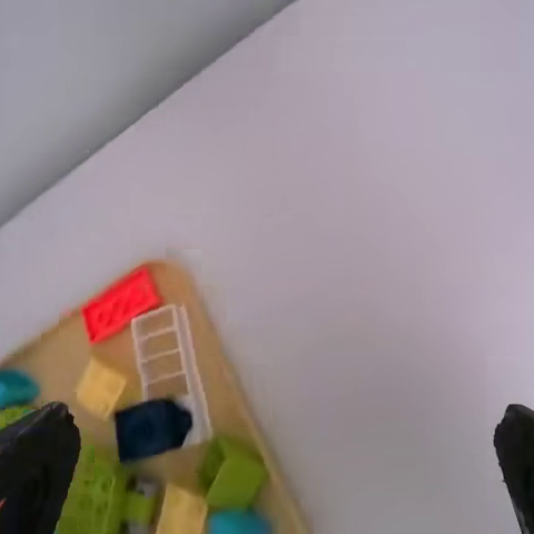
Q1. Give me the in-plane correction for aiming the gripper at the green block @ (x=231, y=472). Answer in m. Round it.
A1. left by 0.03, then down by 0.15

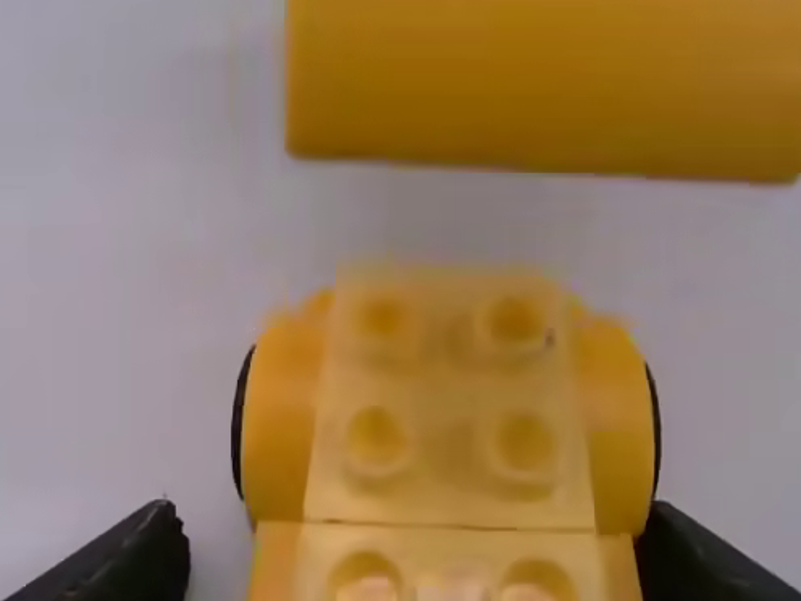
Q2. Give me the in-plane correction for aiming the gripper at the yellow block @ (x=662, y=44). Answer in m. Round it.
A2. right by 0.02, then up by 0.07

